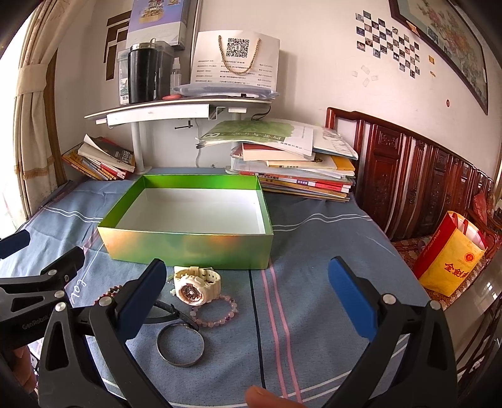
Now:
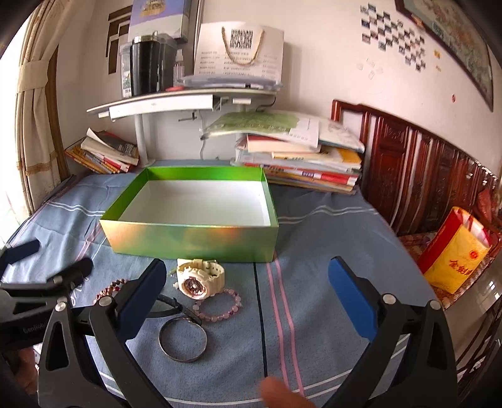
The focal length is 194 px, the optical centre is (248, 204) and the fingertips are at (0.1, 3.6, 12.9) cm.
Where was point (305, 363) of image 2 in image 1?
[301, 367]
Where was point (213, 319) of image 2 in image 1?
[210, 324]
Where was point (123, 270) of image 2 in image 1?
[121, 276]
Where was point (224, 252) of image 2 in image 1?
[220, 260]
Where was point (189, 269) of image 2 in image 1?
[186, 276]
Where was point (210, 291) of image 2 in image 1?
[207, 297]
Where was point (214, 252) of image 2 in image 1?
[210, 259]
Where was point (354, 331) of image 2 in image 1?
[352, 332]
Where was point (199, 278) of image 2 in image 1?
[196, 284]
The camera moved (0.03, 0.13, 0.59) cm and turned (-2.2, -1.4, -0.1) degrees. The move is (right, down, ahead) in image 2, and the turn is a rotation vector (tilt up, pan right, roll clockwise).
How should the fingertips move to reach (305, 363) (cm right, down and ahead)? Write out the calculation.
Same point in image 1: (301, 367)
Lens distortion: too large to triangulate
Depth ≈ 15.6 cm
Right of the camera ≈ 6.5 cm
Down from the camera ≈ 18.1 cm
Offset = (right, down, depth) − fingertips = (6.5, 18.1, 15.6) − (0.1, 3.6, 12.9) = (6.4, 14.5, 2.7) cm
Between the fingers? no
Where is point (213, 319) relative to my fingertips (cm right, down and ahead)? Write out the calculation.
Same point in image 1: (210, 324)
Lens distortion: too large to triangulate
Depth ≈ 20.7 cm
Right of the camera ≈ -4.3 cm
Down from the camera ≈ 14.3 cm
Offset = (right, down, depth) − fingertips = (-4.3, 14.3, 20.7) − (0.1, 3.6, 12.9) = (-4.4, 10.7, 7.8) cm
Between the fingers? no
